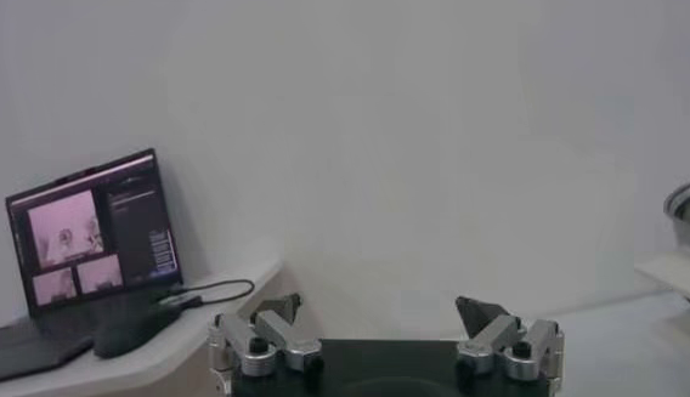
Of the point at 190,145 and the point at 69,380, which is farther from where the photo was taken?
the point at 190,145

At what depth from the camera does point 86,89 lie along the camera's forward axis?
75.4 cm

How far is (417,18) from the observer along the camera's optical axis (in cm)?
61.3

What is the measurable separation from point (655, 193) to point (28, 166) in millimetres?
1110

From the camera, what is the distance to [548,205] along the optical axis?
609 mm

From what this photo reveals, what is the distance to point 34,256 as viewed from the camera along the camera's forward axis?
0.794 m

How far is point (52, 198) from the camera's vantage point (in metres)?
0.780

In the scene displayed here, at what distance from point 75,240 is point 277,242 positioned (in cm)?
38.9

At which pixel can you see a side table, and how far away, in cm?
[193, 333], 46.1 cm

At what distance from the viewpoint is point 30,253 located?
79.6cm

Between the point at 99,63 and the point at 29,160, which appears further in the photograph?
the point at 29,160

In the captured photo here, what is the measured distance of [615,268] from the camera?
0.598 metres

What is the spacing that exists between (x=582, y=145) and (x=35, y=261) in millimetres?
1001

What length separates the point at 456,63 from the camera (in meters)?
0.610

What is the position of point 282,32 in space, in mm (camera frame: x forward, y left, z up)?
(661, 102, 271)

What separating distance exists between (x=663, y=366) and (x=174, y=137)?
79.9 cm

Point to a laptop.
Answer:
(89,239)

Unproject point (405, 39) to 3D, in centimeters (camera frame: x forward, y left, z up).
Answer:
(62.1, -9.4, 24.7)
